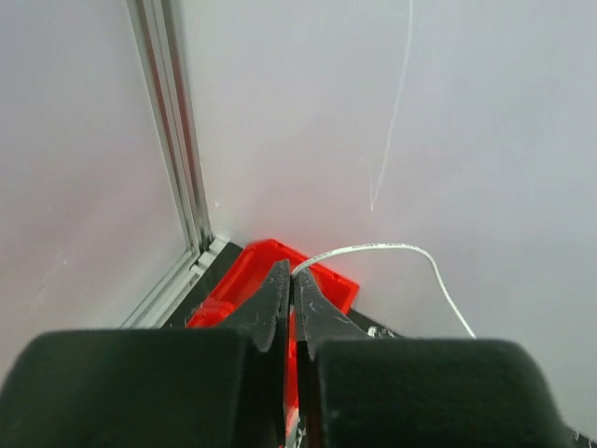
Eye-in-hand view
The estimated depth of the point at (x=206, y=273) from the camera is 0.567 metres.
A straight line from the point at (x=342, y=86) to the point at (x=206, y=273) would be 0.380 metres long.
The distance between the lens and the point at (x=214, y=305) is 0.478 metres.
The distance between the camera and the point at (x=168, y=260) comes out to 0.576 metres.
In this image, the depth of the point at (x=338, y=267) is roughly 0.491 metres.
The Euclidean distance from the point at (x=144, y=433) to the point at (x=214, y=305) measures 0.464 metres.
